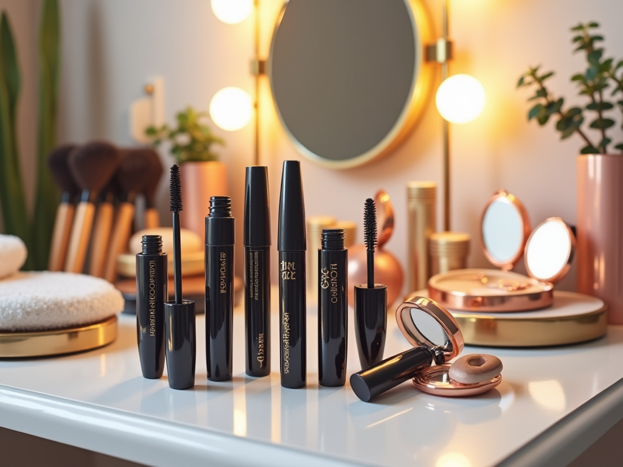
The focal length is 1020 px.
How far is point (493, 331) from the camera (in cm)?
70.6
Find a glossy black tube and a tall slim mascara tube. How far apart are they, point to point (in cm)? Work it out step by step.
Glossy black tube: at (219, 288), depth ≈ 63.0 cm
Tall slim mascara tube: at (292, 276), depth ≈ 61.8 cm
Gap across the image ≈ 4.6 cm
Depth gap = 63.0 − 61.8 = 1.2 cm
Total distance = √(gap across the image² + depth gap²) = √(4.6² + 1.2²) = 4.8 cm
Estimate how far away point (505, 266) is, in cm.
82.8
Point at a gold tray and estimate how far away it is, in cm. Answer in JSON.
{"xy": [536, 323], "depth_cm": 70.3}
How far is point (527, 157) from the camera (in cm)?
86.2
